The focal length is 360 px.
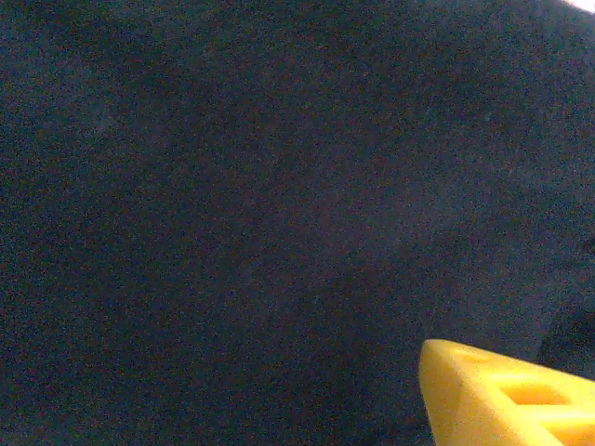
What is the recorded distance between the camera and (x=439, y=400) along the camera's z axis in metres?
0.083

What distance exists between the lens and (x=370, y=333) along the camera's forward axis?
0.113 m

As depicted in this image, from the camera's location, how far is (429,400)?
9.0cm

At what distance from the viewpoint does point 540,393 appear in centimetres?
7.0

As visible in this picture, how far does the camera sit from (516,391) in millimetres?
71

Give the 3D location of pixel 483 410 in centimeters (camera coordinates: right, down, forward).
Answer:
(3.3, 3.3, 6.3)

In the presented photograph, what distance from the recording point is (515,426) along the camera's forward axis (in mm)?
55

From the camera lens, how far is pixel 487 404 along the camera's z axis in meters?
0.062

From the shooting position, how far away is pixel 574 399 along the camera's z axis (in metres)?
0.062

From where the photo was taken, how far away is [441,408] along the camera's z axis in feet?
0.267

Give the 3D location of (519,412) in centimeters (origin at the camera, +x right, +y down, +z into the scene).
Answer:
(3.6, 3.1, 5.8)
